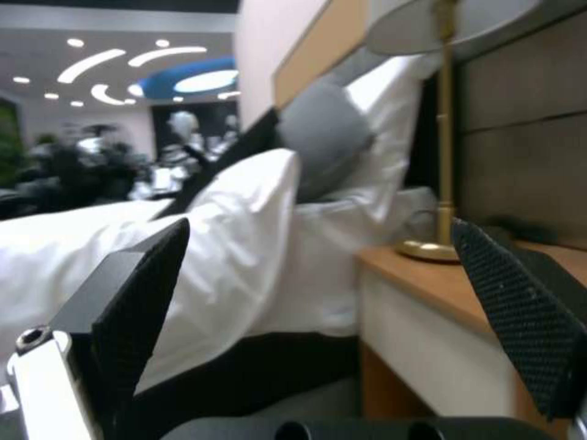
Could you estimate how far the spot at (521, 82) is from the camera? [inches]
Around 24.0in
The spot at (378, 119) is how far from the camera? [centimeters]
Around 82.1cm
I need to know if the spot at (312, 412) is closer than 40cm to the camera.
No
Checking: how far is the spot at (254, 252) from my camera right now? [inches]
Around 22.9in
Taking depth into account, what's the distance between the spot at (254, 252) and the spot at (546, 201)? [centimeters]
Around 59.5cm
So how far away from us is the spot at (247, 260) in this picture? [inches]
Around 22.8in
